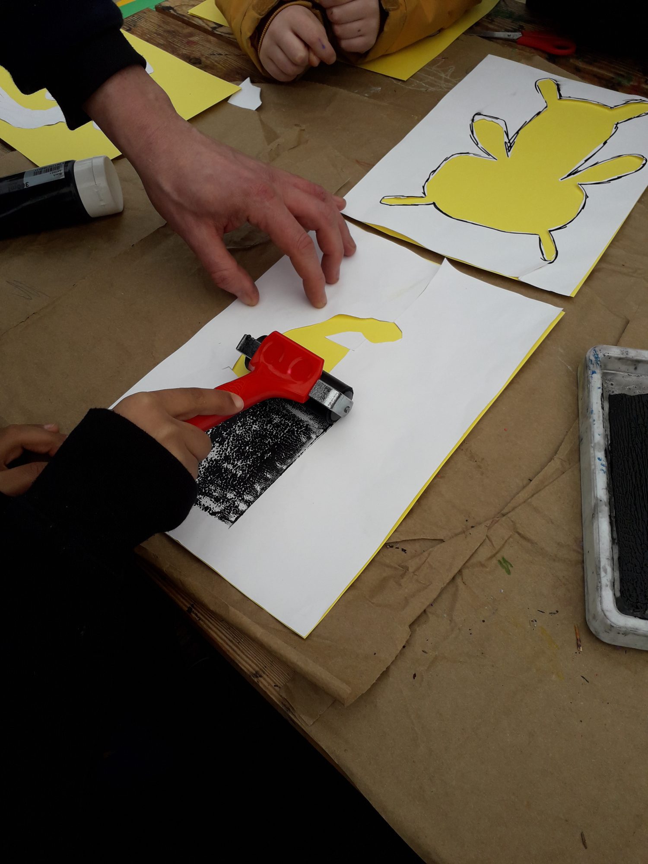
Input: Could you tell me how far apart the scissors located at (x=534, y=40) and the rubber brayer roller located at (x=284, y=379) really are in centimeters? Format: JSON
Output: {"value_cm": 57.9}
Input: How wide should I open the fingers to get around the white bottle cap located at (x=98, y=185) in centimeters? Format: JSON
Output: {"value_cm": 5.8}
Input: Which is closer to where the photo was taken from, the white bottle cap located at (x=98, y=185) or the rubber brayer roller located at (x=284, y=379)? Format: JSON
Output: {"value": "rubber brayer roller"}
